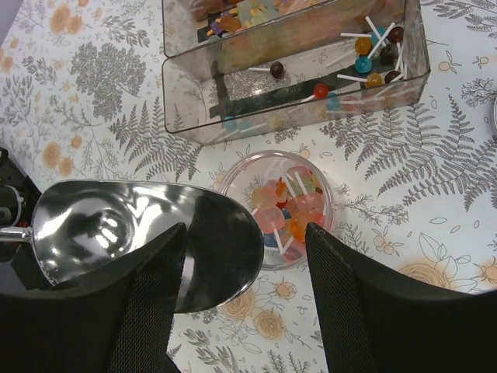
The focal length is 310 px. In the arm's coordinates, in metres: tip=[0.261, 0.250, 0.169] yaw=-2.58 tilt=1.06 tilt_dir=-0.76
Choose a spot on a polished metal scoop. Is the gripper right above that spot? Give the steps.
Polished metal scoop: pixel (88, 223)
Spot straight below the gripper: (245, 229)
Offset right in the picture ≈ -0.072 m
Offset up in the picture ≈ 0.003 m
Picture right, in the arm's axes = (cos(yaw), sin(yaw)) = (cos(-2.58), sin(-2.58)) = (-0.846, -0.533)
Picture up, in the arm's axes = (-sin(yaw), cos(yaw)) = (0.533, -0.846)
Move = offset right × picture right + offset up × picture up = -0.072 × (-0.846, -0.533) + 0.003 × (0.533, -0.846) = (0.063, 0.036) m
New position = tip + move = (0.261, 0.250) + (0.063, 0.036) = (0.324, 0.286) m
Distance to move = √(0.063² + 0.036²) = 0.073 m
Lined up (within 0.02 m)? 0.073 ≥ 0.02, so no
